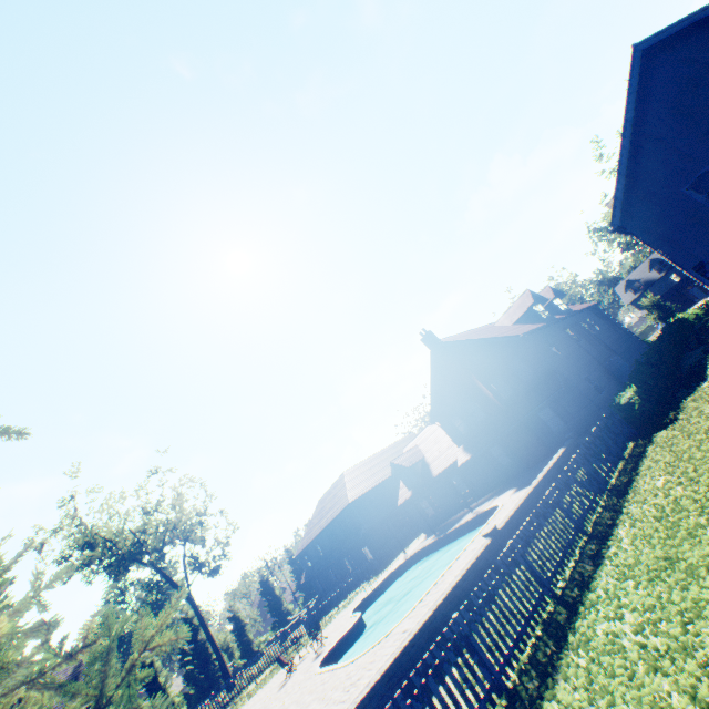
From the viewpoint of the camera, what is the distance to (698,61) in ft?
44.3

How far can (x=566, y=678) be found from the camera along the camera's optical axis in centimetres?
530

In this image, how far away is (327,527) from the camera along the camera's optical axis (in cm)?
4603

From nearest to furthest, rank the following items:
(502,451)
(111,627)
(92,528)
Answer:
(111,627)
(502,451)
(92,528)

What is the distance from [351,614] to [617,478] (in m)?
19.1

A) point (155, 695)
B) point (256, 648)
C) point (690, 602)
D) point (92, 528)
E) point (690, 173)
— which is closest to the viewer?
point (690, 602)

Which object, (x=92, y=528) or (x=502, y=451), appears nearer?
(x=502, y=451)

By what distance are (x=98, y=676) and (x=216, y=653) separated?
42.7 m

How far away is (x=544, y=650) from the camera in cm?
616

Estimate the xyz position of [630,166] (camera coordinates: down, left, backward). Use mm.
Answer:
(-8194, -12061, -15469)

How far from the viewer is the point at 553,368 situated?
22.7 m

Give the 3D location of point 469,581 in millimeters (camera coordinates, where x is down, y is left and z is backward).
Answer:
(6640, -3361, -10391)

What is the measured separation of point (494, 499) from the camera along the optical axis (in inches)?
934

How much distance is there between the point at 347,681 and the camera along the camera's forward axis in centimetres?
1192

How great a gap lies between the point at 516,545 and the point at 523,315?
24478 millimetres

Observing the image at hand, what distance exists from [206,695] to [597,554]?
2267 inches

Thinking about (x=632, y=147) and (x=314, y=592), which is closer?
(x=632, y=147)

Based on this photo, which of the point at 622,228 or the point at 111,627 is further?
the point at 622,228

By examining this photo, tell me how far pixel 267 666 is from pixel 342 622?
902 centimetres

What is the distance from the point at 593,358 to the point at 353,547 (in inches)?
1309

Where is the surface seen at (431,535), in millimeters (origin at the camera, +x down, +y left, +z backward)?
(15129, -6431, -29609)

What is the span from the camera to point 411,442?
39.2 meters

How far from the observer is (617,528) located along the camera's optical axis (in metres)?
8.35
